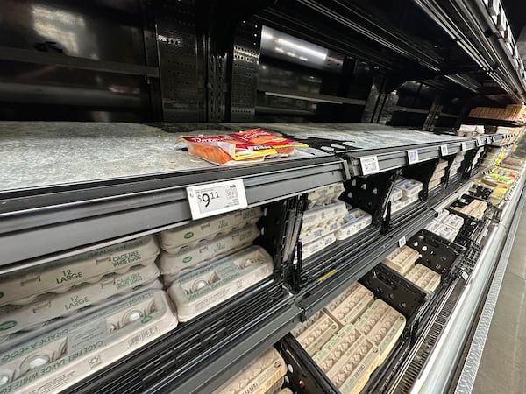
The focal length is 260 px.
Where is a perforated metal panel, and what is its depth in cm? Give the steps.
Position in the image: (245, 71)
Endpoints: (241, 121), (249, 21)
Size in the image = √((249 − 241)² + (121 − 21)²) = 100 px
True size ≈ 33.4 cm
Distance = focal length × true size ÷ size in the image = 260 × 33.4 ÷ 100 = 86.8 cm
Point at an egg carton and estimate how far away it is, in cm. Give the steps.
Position in the image: (219, 281)
Endpoints: (175, 304), (270, 256)
Size in the image = √((270 − 175)² + (304 − 256)²) = 106 px
True size ≈ 24.2 cm
Distance = focal length × true size ÷ size in the image = 260 × 24.2 ÷ 106 = 59.4 cm
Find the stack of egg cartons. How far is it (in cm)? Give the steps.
Position in the image: (212, 261)
Endpoints: (167, 291), (262, 214)
Size in the image = √((262 − 167)² + (291 − 214)²) = 122 px
True size ≈ 27.9 cm
Distance = focal length × true size ÷ size in the image = 260 × 27.9 ÷ 122 = 59.5 cm
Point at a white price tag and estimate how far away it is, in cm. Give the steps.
Position in the image: (216, 198)
Endpoints: (188, 202), (245, 193)
Size in the image = √((245 − 188)² + (202 − 193)²) = 58 px
True size ≈ 8.3 cm
Distance = focal length × true size ÷ size in the image = 260 × 8.3 ÷ 58 = 37.2 cm
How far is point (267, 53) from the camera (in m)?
1.009
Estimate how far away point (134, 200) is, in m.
0.326
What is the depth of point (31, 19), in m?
0.620
